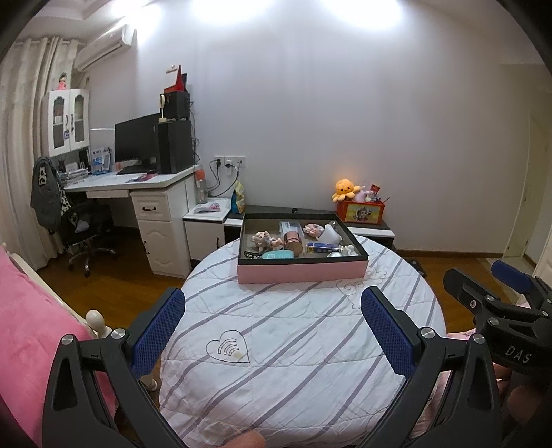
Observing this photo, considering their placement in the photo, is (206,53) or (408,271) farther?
(206,53)

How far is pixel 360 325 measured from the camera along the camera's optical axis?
323 millimetres

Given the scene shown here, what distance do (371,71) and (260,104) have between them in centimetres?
90.5

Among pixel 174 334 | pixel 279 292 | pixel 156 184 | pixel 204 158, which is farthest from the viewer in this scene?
pixel 204 158

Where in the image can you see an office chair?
[86,231]

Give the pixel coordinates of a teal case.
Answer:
[278,254]

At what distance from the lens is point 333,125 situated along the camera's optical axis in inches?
54.64

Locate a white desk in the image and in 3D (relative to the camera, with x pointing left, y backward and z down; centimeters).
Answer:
(138,186), at (84.3, -115.3, -25.4)

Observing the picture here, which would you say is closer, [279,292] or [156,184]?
[279,292]

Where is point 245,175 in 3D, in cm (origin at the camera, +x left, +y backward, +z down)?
(19.7, -162.4, -40.0)

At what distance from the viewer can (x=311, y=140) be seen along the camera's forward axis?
1.459 meters

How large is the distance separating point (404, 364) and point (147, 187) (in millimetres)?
1410

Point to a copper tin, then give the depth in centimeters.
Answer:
(292, 240), 50.5 centimeters

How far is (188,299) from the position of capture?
1.228 ft

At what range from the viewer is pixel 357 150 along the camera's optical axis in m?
1.444

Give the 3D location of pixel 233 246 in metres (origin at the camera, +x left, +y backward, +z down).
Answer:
(0.098, -0.560, 0.054)

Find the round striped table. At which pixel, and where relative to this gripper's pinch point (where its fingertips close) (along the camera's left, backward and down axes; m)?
(293,331), offset (-0.038, -0.189, 0.139)

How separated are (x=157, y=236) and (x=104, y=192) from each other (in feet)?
1.847

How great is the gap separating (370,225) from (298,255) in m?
1.131

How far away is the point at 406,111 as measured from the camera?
1241 millimetres

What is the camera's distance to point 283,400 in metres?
0.207

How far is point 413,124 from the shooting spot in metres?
1.274

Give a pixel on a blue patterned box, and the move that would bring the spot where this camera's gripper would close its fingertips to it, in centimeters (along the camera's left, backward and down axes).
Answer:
[323,246], offset (-12.4, -35.6, 1.3)
